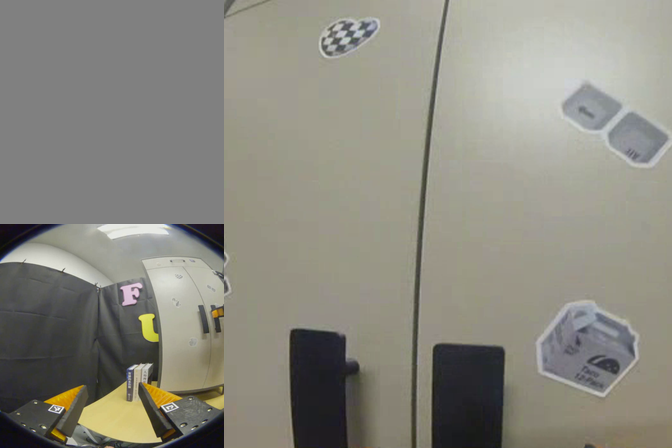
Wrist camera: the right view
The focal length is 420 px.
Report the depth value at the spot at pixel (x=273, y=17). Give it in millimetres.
About 314 millimetres

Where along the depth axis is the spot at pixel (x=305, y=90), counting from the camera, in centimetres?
About 26.4 centimetres

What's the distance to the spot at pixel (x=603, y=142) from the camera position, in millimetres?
About 198 millimetres

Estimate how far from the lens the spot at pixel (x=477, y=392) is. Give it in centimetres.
About 14.1 centimetres

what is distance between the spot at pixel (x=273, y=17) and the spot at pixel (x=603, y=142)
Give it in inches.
About 12.6 inches

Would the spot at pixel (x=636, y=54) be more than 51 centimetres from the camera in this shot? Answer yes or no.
No

